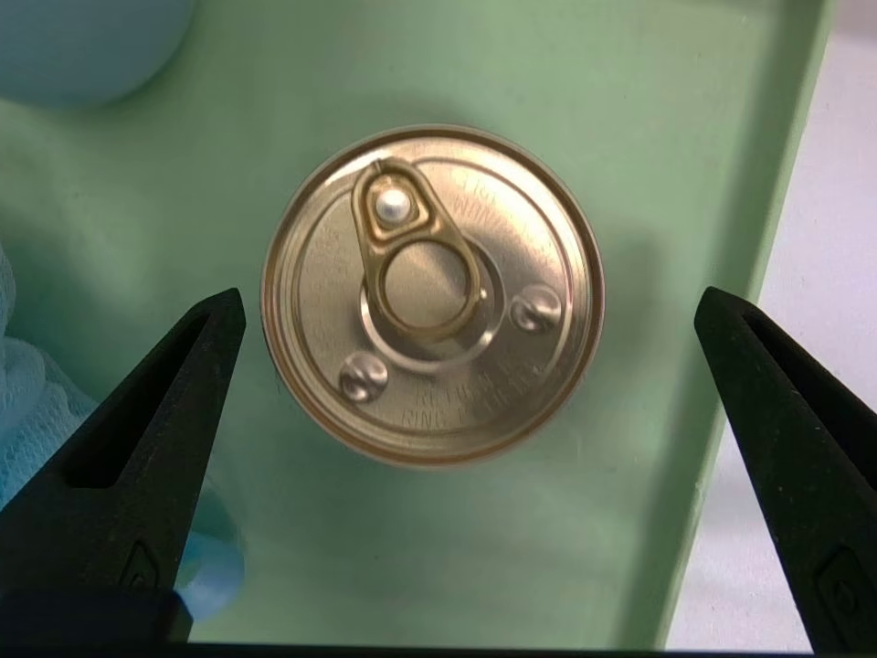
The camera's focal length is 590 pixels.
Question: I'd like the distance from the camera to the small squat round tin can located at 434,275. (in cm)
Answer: about 11.7 cm

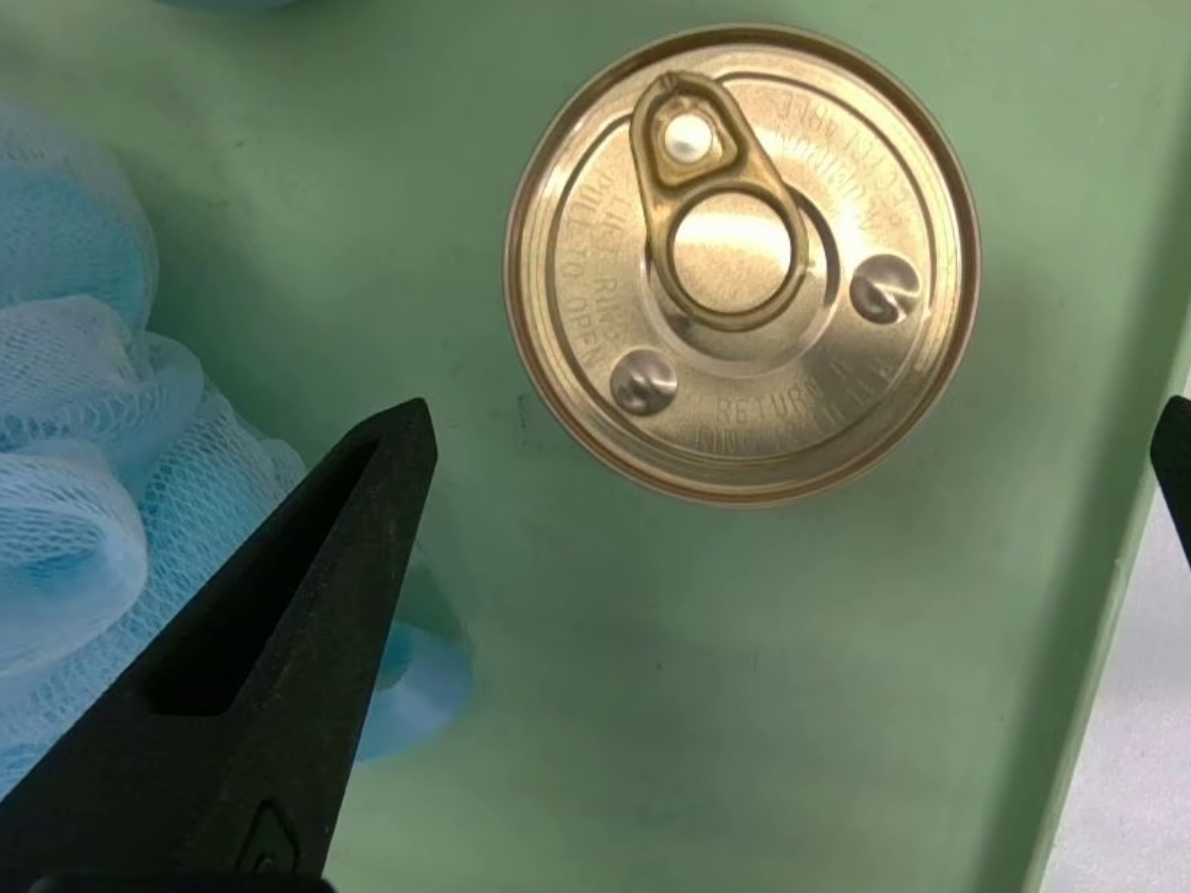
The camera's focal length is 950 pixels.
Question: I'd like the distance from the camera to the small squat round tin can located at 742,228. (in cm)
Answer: about 13.2 cm

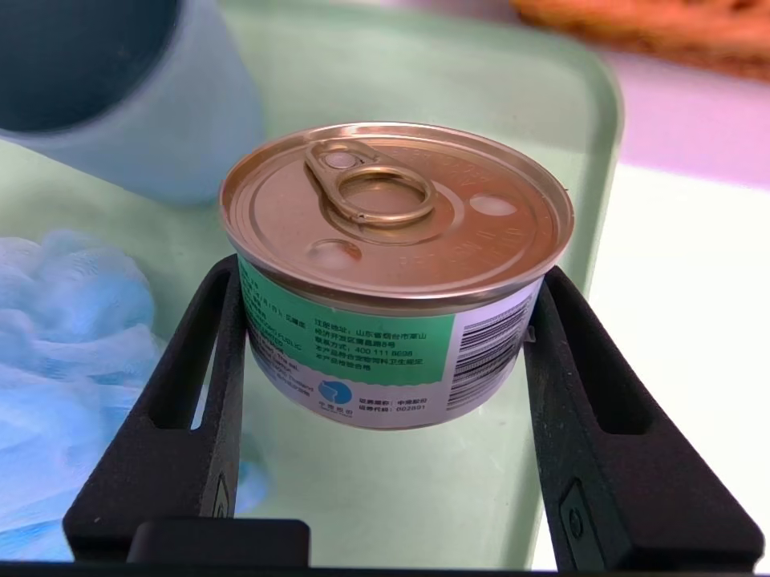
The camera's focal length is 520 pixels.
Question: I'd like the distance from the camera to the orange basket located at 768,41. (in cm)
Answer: about 17.7 cm

